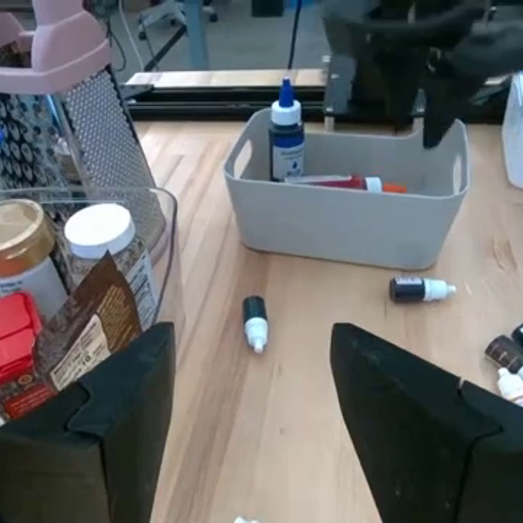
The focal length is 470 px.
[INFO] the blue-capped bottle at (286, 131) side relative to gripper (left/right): Right.
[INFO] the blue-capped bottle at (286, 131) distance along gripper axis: 37.3 cm.
